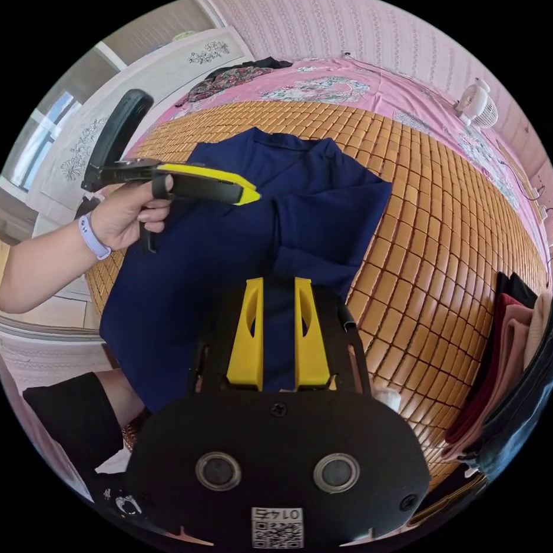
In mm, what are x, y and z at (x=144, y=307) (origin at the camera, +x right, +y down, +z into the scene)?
(-244, 56, 244)

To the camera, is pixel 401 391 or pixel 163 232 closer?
pixel 401 391

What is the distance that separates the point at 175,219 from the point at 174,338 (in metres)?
0.208

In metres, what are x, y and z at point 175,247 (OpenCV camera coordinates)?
(-0.172, -0.051, 0.250)

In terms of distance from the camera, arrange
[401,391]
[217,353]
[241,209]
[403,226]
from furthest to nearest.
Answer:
1. [241,209]
2. [403,226]
3. [401,391]
4. [217,353]

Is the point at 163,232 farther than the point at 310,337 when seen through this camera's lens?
Yes

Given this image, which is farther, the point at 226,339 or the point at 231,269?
the point at 231,269

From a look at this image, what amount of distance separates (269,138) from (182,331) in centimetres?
37.6

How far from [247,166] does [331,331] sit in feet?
0.973

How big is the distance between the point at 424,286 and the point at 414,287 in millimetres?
18

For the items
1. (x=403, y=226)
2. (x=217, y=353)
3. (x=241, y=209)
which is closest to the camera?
(x=217, y=353)

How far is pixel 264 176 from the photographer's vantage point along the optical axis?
0.799ft

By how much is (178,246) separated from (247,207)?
0.134m

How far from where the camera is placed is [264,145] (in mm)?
260

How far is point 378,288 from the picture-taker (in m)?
0.174

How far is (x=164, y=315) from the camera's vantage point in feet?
0.756

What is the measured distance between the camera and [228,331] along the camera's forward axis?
0.250 ft

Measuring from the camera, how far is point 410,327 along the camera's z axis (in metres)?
0.153

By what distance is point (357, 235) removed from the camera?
0.186m

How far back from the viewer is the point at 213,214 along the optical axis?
9.66 inches

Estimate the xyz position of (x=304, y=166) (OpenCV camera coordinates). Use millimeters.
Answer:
(43, -173, 226)

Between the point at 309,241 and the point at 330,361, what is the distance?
16.5cm

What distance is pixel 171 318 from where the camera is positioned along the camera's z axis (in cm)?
22.7
